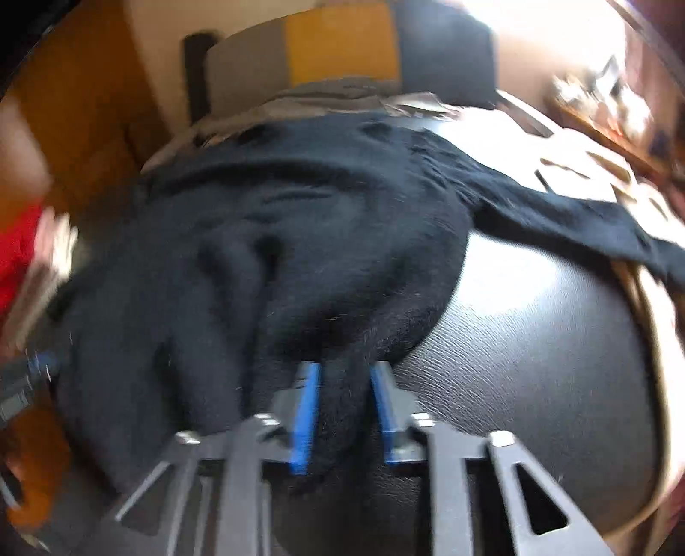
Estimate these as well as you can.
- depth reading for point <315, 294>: 152 millimetres
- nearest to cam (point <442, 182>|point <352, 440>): Point <352, 440>
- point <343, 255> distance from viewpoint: 170 millimetres
